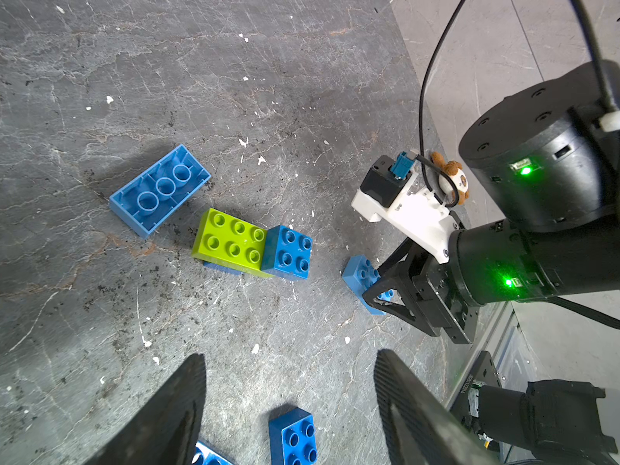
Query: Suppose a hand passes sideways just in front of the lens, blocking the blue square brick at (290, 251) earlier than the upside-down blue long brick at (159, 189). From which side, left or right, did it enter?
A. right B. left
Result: A. right
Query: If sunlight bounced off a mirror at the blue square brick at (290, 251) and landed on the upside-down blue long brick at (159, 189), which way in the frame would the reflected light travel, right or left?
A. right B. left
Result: B. left
